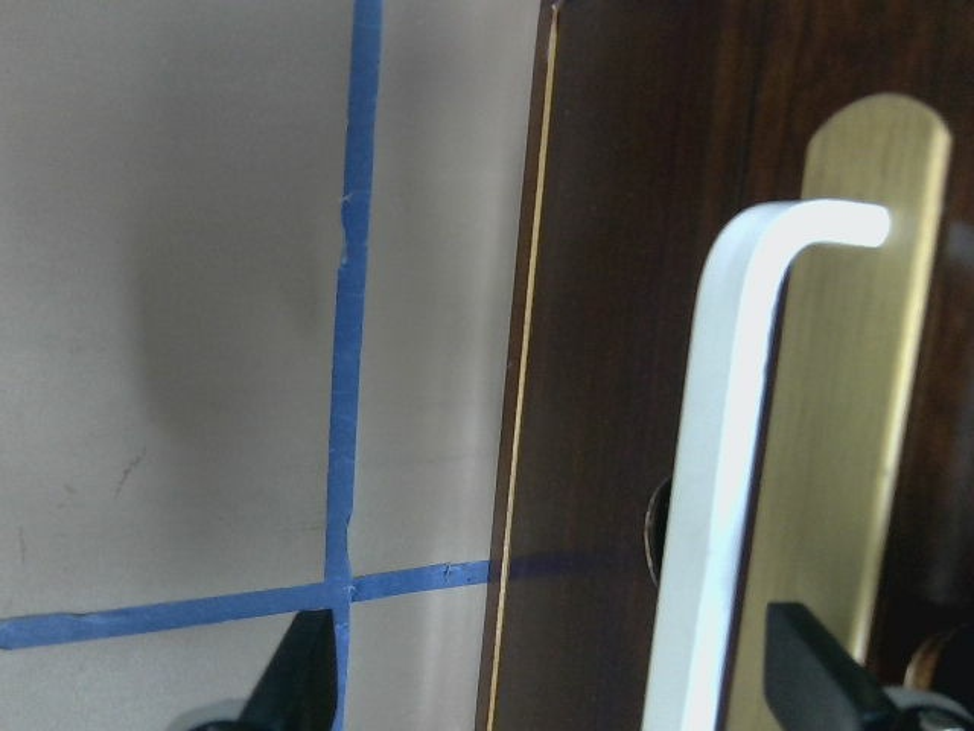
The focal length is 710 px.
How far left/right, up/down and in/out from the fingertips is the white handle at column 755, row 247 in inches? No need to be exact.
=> 1 inch to the right, 3 inches up and 1 inch back.
